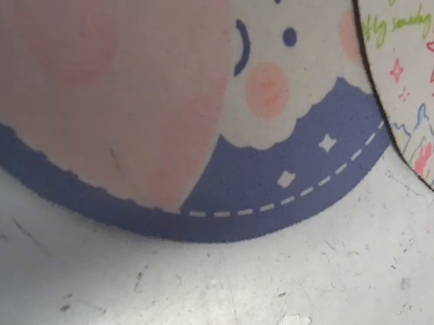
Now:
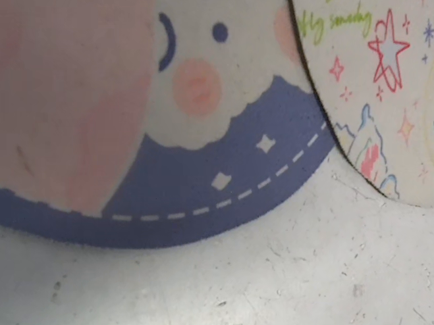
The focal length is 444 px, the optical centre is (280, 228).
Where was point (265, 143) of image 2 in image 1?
[326, 143]
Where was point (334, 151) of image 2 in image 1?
[389, 150]
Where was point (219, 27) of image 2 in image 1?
[289, 32]
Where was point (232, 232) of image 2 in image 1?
[293, 227]
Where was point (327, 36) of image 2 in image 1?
[389, 39]
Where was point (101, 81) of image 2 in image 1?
[183, 86]
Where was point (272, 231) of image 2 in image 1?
[329, 227]
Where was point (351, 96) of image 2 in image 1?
[409, 96]
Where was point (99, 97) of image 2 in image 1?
[180, 101]
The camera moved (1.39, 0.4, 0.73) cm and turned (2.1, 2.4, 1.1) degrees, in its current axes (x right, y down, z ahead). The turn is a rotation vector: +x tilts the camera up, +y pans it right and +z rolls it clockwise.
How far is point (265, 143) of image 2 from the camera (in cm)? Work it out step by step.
In image 1: (326, 143)
Lens distortion: small, but non-square pixels can throw off triangulation
Depth ≈ 14.6 cm
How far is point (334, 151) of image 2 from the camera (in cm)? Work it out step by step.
In image 1: (389, 150)
Lens distortion: small, but non-square pixels can throw off triangulation
Depth ≈ 16.3 cm
